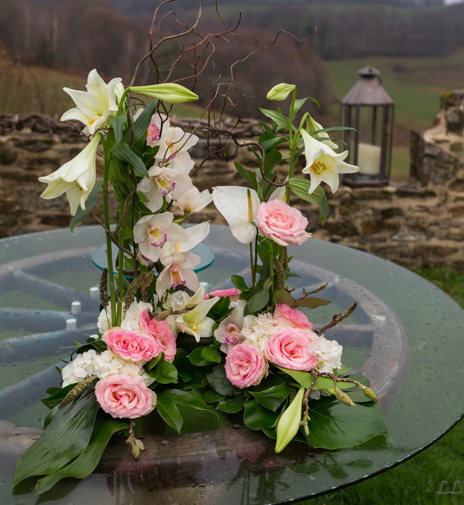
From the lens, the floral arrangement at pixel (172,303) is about 1.40 m away.
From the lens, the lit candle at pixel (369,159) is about 3.45 m away.
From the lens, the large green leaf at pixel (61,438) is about 1.25 m away.
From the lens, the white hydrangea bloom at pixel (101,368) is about 1.29 m away.
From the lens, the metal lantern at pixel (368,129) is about 3.40 m away.
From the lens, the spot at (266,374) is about 1.33 m away.
